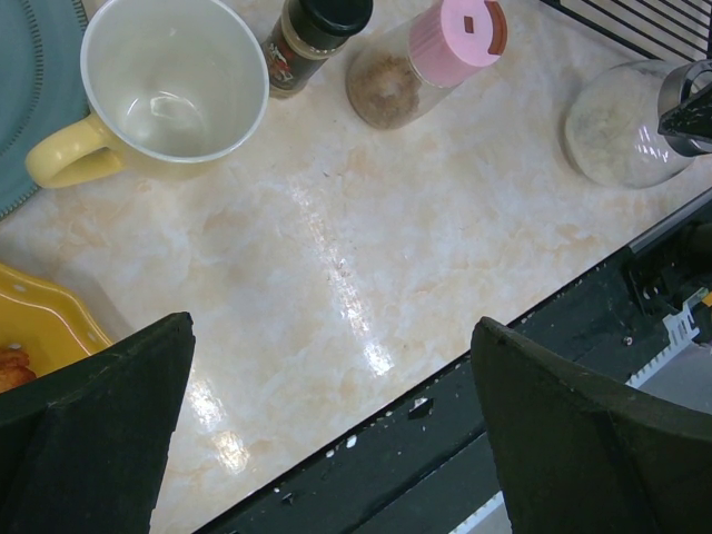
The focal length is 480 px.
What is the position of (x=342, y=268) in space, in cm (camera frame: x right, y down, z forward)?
(-1.1, 0.1, 35.5)

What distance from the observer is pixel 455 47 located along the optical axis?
0.875 ft

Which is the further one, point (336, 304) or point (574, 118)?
point (574, 118)

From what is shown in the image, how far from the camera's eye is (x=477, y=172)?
1.340 ft

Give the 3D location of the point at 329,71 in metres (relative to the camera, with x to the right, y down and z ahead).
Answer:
(-0.020, -0.143, 0.351)

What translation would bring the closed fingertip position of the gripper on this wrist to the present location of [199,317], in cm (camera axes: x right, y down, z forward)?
(-9.4, 1.4, 16.2)

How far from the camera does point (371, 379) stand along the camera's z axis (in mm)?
365

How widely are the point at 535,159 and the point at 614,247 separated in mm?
127

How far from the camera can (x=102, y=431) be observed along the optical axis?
9.0cm

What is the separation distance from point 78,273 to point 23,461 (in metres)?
0.245

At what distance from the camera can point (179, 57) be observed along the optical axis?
0.256 meters

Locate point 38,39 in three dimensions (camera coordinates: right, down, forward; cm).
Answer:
(-18.0, -12.9, 25.9)

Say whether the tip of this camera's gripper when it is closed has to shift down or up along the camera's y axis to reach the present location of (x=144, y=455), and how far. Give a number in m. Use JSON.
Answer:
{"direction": "down", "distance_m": 0.025}

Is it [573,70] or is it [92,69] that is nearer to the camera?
[92,69]

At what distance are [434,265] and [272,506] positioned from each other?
0.215 meters

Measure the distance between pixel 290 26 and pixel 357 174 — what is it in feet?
0.414

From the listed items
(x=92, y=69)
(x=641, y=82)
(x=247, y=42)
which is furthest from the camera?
(x=641, y=82)

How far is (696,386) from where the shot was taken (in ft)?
1.720

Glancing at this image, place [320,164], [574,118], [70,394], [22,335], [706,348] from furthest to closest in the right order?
[706,348]
[574,118]
[320,164]
[22,335]
[70,394]

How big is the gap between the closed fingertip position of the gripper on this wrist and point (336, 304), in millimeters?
204

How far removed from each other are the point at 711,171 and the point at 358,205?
0.433 metres

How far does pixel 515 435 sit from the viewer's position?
11.4 centimetres

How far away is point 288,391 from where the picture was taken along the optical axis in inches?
13.26

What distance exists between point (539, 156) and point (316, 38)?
0.264m

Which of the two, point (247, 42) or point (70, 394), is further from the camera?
point (247, 42)

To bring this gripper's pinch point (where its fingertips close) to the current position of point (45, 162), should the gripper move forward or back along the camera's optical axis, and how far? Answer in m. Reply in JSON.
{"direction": "forward", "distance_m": 0.047}

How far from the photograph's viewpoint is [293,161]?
33.9 cm
